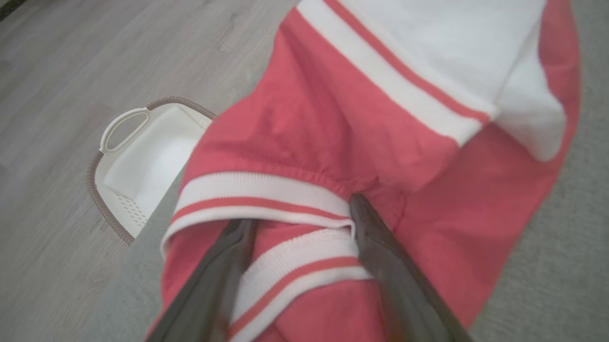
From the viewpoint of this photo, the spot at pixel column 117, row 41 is 822 millimetres away.
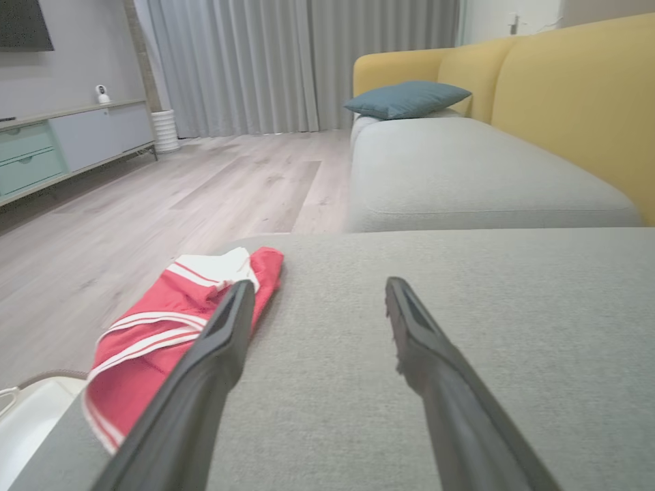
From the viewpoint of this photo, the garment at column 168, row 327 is 273 millimetres away.
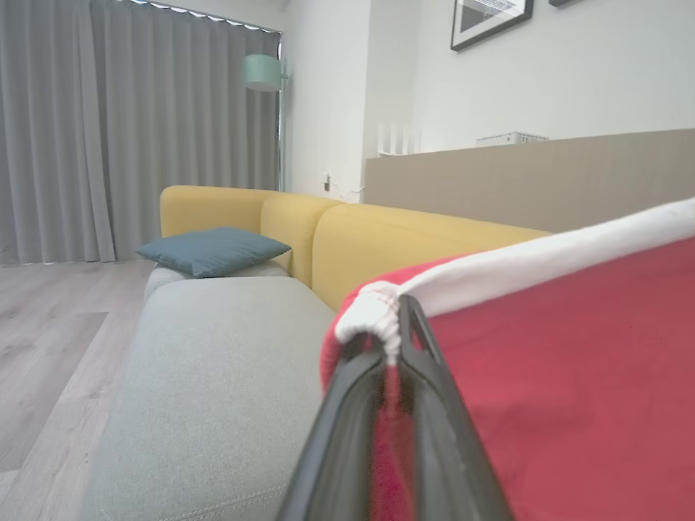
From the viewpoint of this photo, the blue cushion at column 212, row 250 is 1550 millimetres away.
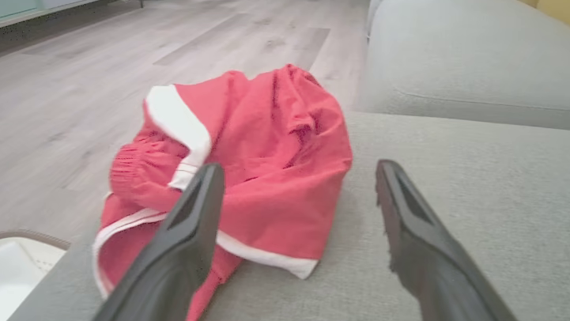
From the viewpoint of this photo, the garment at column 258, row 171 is 286 millimetres away.
